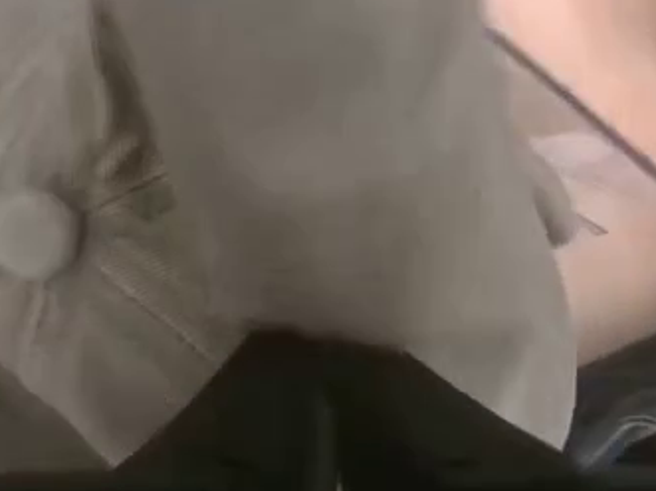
- Tell me the distance between the camera and point [250, 103]. Give it in centimeters. Reply in plain English.
- I'd estimate 9.0 centimeters.
- I'm checking: point [191, 381] further than 5 centimeters from the camera? Return a boolean.
- true
- For point [425, 357] and point [607, 50], whose distance to the camera is larger? Reply in plain English.
- Point [607, 50] is the more distant one.
- Give the depth of point [579, 319] relative to the camera. Give it in centimeters. Reply in plain English.
- About 28.0 centimeters from the camera.
- What distance separates point [419, 472] from the camera? Give it in centimeters. Reply in plain English.
- Point [419, 472] sits about 6.3 centimeters away.
- What's the distance to point [286, 147] from the camera position? Give it in centimeters. Reply in plain English.
- Looks like 9.1 centimeters.
- how far is it point [191, 381] to point [607, 50]
Give it in centimeters. Reply in plain English.
- approx 19.7 centimeters
